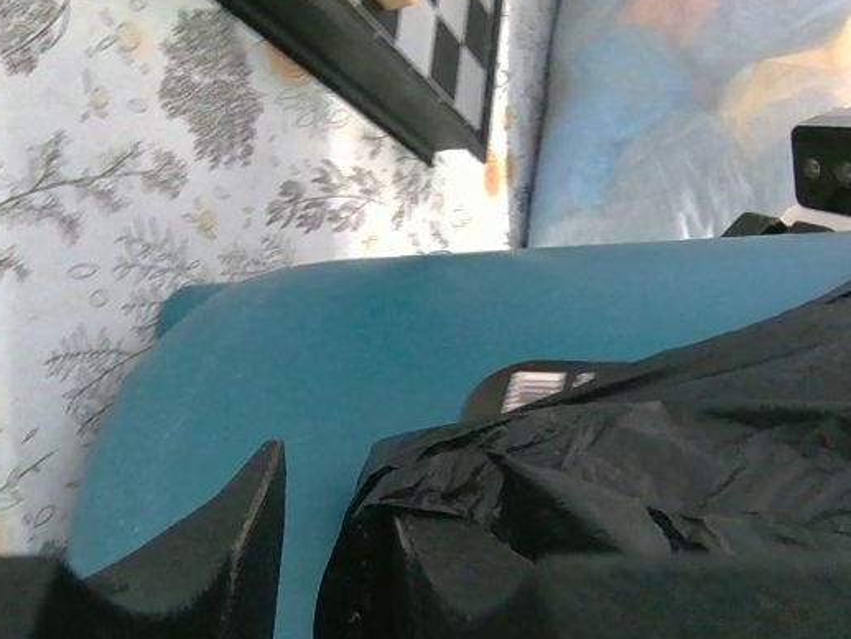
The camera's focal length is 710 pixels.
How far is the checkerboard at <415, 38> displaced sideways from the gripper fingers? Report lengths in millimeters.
38 millimeters to the right.
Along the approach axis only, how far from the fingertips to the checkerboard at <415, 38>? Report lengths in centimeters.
About 25.7 centimeters.
